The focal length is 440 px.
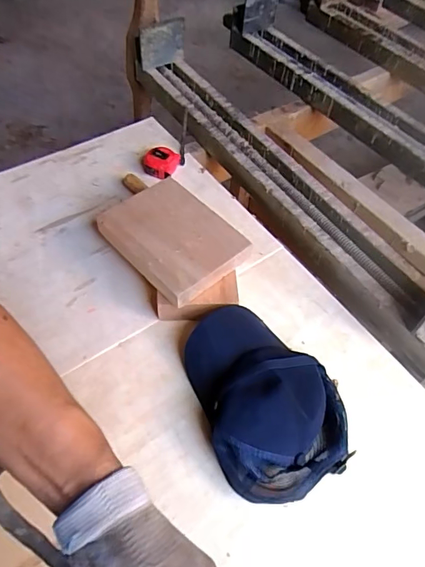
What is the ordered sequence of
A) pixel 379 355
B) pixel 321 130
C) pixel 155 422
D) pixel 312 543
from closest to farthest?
pixel 312 543
pixel 155 422
pixel 379 355
pixel 321 130

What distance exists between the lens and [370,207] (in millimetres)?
861

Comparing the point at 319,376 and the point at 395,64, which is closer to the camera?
the point at 319,376

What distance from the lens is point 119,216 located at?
694mm

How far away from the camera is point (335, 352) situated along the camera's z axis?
2.161 ft

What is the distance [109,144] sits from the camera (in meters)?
0.938

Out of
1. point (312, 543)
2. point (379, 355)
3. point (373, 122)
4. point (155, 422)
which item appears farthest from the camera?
point (373, 122)

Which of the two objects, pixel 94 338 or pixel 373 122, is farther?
pixel 373 122

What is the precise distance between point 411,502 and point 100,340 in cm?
46.2

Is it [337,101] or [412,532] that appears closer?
[412,532]

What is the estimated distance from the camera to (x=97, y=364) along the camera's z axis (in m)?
0.638

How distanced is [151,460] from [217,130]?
2.173ft

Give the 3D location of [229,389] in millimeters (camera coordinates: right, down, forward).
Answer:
(22, 133, 555)

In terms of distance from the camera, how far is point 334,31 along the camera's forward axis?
127.9cm

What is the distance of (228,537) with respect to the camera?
0.517 meters

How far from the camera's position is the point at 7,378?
0.332m

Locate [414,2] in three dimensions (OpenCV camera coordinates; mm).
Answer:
(605, -842, 1328)

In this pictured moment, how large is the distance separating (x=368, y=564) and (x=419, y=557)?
5.9cm

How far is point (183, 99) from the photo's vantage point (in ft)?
3.254

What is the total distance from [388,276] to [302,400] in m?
0.293

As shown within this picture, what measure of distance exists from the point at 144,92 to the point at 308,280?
2.379ft

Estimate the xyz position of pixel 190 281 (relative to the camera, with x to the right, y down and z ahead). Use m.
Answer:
(-0.030, -0.002, 0.622)

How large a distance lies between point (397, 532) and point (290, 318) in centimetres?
30.7
